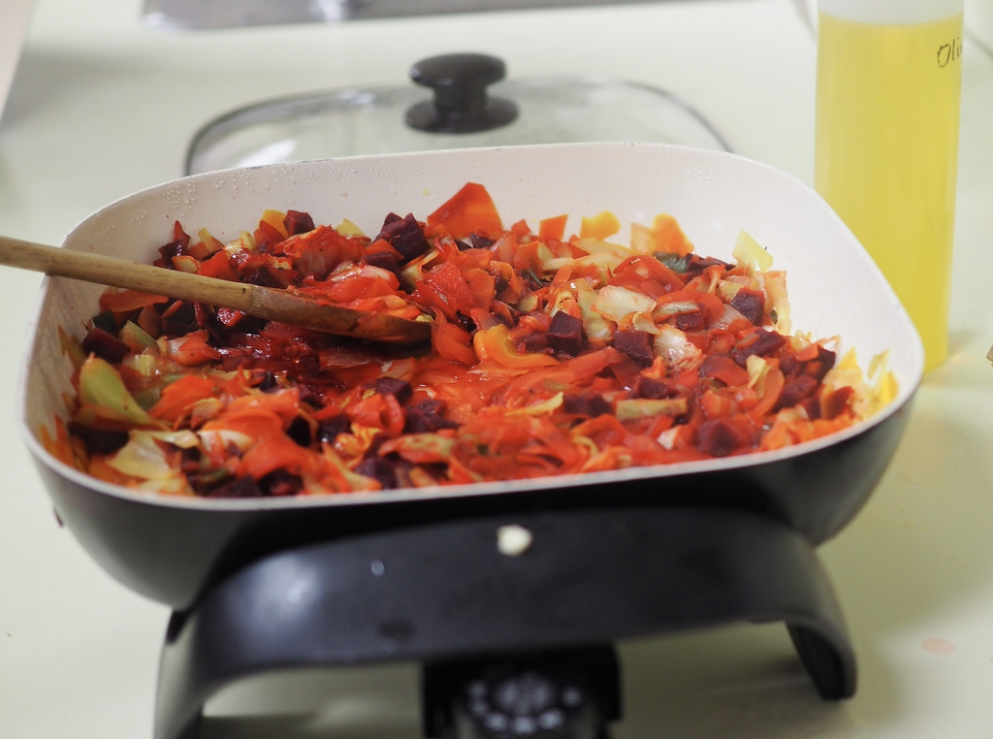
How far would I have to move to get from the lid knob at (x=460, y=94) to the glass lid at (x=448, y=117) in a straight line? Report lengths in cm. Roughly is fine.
2 cm

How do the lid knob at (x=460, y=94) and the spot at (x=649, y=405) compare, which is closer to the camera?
the spot at (x=649, y=405)

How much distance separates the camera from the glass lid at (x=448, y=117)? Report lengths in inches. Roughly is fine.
33 in

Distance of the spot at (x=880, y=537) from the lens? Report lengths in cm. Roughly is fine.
59 cm

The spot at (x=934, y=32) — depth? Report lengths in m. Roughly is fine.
0.63 m

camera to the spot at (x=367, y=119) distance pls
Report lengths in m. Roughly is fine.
0.87 m

